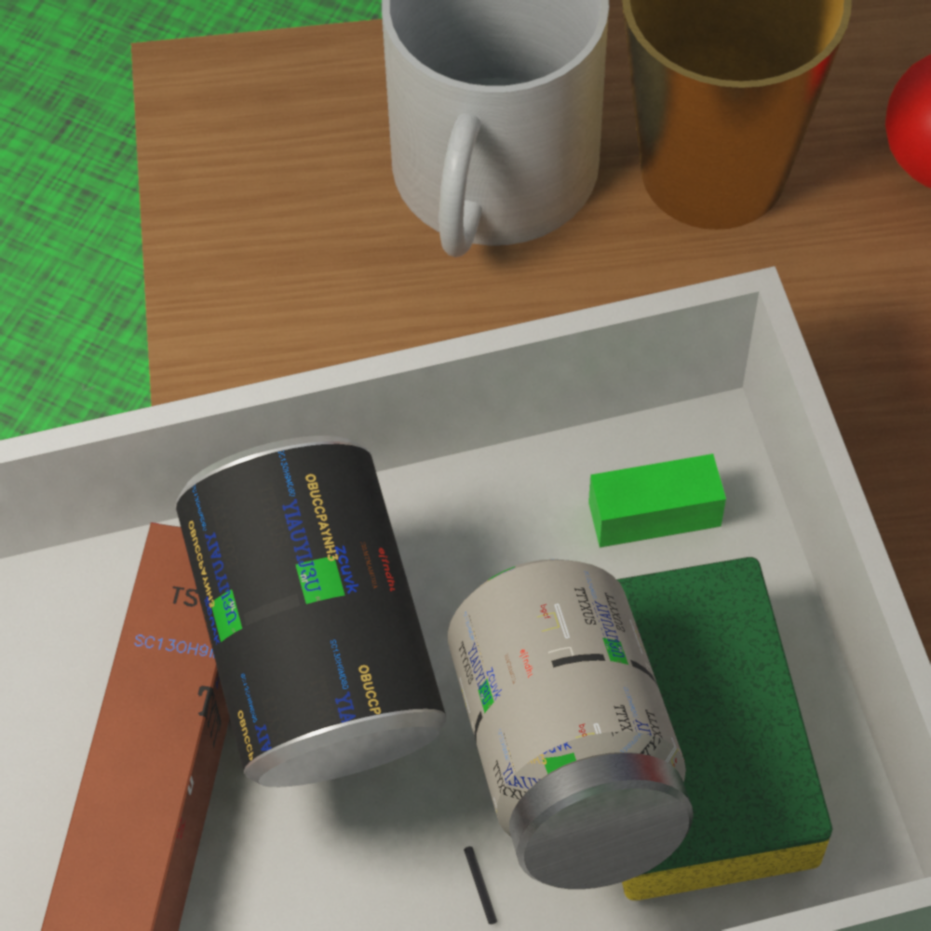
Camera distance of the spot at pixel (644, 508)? 93 centimeters
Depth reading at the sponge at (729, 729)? 86 centimeters
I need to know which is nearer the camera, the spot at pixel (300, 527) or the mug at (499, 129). the spot at pixel (300, 527)
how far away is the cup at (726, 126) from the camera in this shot 94 centimeters
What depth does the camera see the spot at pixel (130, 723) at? 86 centimeters
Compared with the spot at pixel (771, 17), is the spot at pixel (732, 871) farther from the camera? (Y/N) N
